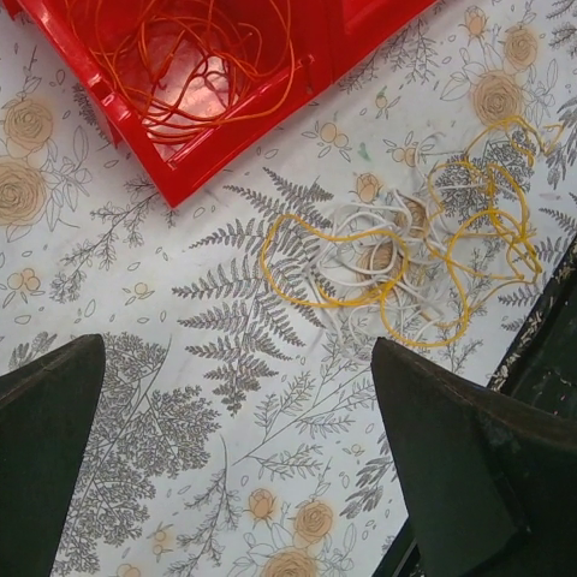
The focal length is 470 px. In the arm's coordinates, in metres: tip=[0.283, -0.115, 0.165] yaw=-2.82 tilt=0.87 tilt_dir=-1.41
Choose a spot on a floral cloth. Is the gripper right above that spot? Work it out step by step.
Floral cloth: pixel (21, 235)
Where the gripper would land: (197, 317)
Offset right in the image ~ -0.103 m
Offset up in the image ~ 0.048 m
Image right, in the arm's axes = (cos(yaw), sin(yaw)) = (cos(-2.82), sin(-2.82)) = (-0.949, -0.316)
Image up, in the arm's axes = (-sin(yaw), cos(yaw)) = (0.316, -0.949)
Move = offset right * image right + offset up * image up = -0.103 * (-0.949, -0.316) + 0.048 * (0.316, -0.949) = (0.113, -0.013) m
Goal = tip + move = (0.283, -0.115) + (0.113, -0.013) = (0.396, -0.128) m
Length of the move = sqrt(0.113**2 + (-0.013)**2) = 0.114 m
Lined up (within 0.02 m)? 0.114 >= 0.02, so no
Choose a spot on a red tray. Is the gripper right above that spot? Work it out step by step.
Red tray: pixel (337, 33)
Where the gripper would land: (197, 317)
Offset right in the image ~ 0.068 m
Offset up in the image ~ 0.154 m
Image right, in the arm's axes = (cos(yaw), sin(yaw)) = (cos(-2.82), sin(-2.82)) = (-0.949, -0.316)
Image up, in the arm's axes = (-sin(yaw), cos(yaw)) = (0.316, -0.949)
Move = offset right * image right + offset up * image up = 0.068 * (-0.949, -0.316) + 0.154 * (0.316, -0.949) = (-0.016, -0.168) m
Goal = tip + move = (0.283, -0.115) + (-0.016, -0.168) = (0.267, -0.283) m
Length of the move = sqrt((-0.016)**2 + (-0.168)**2) = 0.169 m
Lined up (within 0.02 m)? 0.169 >= 0.02, so no
